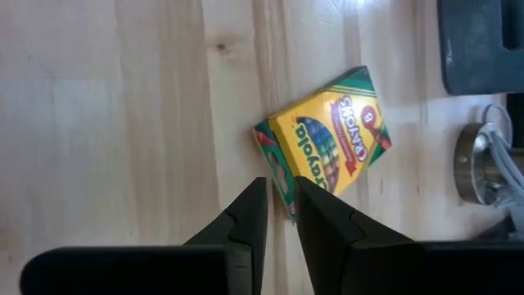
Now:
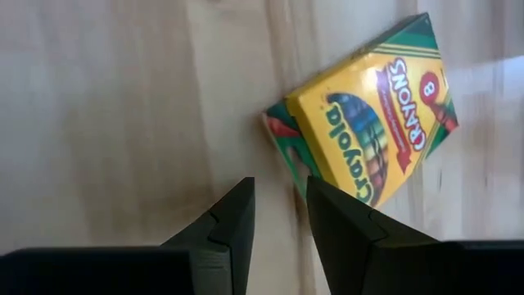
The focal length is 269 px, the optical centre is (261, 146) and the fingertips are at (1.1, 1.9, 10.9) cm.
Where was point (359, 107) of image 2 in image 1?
[318, 127]
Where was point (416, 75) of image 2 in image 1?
[358, 108]
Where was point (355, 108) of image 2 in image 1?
[315, 127]
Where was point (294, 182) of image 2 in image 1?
[273, 178]
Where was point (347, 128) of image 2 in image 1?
[309, 141]
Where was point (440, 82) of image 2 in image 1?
[376, 113]
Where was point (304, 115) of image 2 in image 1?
[280, 130]
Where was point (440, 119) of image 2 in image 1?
[377, 139]
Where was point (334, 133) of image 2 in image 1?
[300, 143]
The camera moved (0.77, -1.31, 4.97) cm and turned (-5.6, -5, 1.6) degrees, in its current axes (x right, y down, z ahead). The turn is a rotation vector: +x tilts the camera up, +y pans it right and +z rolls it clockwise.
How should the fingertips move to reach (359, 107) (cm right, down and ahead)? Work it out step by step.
Match in image 1: (318, 127)
Lens distortion: small
Corrected for the turn = (318, 127) rotated by (5.6, 5, -1.6) degrees = (343, 98)
Parallax in x = 343 - 359 = -16 px
Pixels from centre = 343 - 261 = 82 px
Depth = (focal length × move right - pixels from centre × move ahead) / parallax = (269 × 0.77 - 82 × 4.97) / (-16) = (207.13 - 407.54) / (-16) = -200.41 / (-16) = 12.5 cm
Right of the camera = (x - centre x) × depth / focal length = (359 - 261) × 12.5 / 269 = 4.6 cm
Down from the camera = (y - centre y) × depth / focal length = (107 - 146) × 12.5 / 269 = -1.8 cm
Offset = (right, down, depth) - fingertips = (4.6, -1.8, 12.5) - (1.1, 1.9, 10.9) = (3.5, -3.7, 1.6) cm
Would closing now pinch that exact spot? no
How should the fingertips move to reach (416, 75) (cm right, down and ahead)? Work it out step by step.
Match in image 1: (358, 108)
Lens distortion: small
Corrected for the turn = (358, 108) rotated by (5.6, 5, -1.6) degrees = (386, 76)
Parallax in x = 386 - 416 = -30 px
Pixels from centre = 386 - 261 = 125 px
Depth = (focal length × move right - pixels from centre × move ahead) / parallax = (269 × 0.77 - 125 × 4.97) / (-30) = (207.13 - 621.25) / (-30) = -414.12 / (-30) = 13.8 cm
Right of the camera = (x - centre x) × depth / focal length = (416 - 261) × 13.8 / 269 = 8.0 cm
Down from the camera = (y - centre y) × depth / focal length = (75 - 146) × 13.8 / 269 = -3.6 cm
Offset = (right, down, depth) - fingertips = (8.0, -3.6, 13.8) - (1.1, 1.9, 10.9) = (6.9, -5.5, 2.9) cm
Would closing now pinch that exact spot? no
